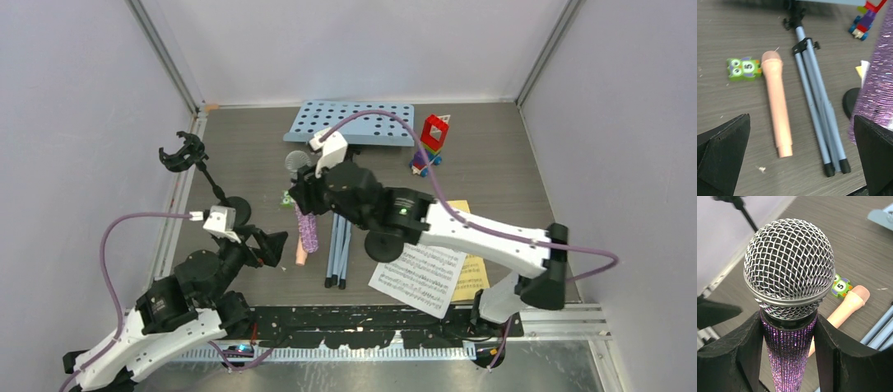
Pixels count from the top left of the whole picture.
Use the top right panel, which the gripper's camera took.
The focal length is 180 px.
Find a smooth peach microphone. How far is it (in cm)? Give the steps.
Pixel: (777, 108)
Edges: (770, 50), (783, 156)
Span in pixels = √((783 − 770)² + (156 − 50)²) = 107 px
Real span ≈ 22.9 cm
Depth = focal length × real span ÷ span in pixels = 180 × 22.9 ÷ 107 = 38.5 cm
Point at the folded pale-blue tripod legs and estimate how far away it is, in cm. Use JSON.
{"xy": [817, 112], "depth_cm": 40.7}
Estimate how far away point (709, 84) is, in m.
0.37
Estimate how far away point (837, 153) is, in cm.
36.0
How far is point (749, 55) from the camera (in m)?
0.43
